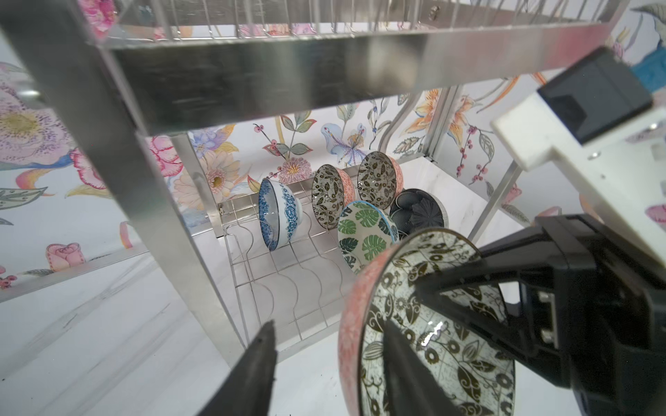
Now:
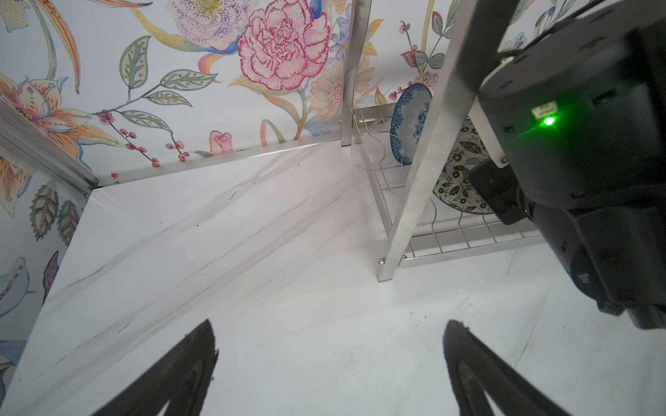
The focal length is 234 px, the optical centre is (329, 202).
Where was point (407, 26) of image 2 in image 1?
[261, 127]
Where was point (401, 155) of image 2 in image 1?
[270, 240]
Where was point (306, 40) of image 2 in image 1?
[157, 146]
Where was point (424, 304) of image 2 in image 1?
[289, 400]
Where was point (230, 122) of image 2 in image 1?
[75, 231]
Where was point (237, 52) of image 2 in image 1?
[72, 164]
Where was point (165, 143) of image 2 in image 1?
out of view
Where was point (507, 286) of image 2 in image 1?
hidden
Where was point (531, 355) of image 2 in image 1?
out of view
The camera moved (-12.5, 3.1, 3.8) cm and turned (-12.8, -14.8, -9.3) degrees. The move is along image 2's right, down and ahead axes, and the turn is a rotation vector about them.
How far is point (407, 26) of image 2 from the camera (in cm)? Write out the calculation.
Same point in image 1: (261, 127)
Lens distortion: small, but non-square pixels can throw off triangulation
Depth by eye ~ 41.8 cm
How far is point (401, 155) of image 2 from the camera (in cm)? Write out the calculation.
Same point in image 1: (270, 240)
Lens distortion: small
Corrected for the turn = (270, 240) rotated by (12.8, 14.8, 9.3) degrees = (331, 182)
Parallax in x = 331 - 401 = -70 px
Pixels from centre = 331 - 329 = 2 px
Depth = (focal length * move right - pixels from centre * move ahead) / parallax = (234 * (-12.5) - 2 * 3.8) / (-70) = (-2925 - 7.6) / (-70) = -2932.6 / (-70) = 41.9 cm
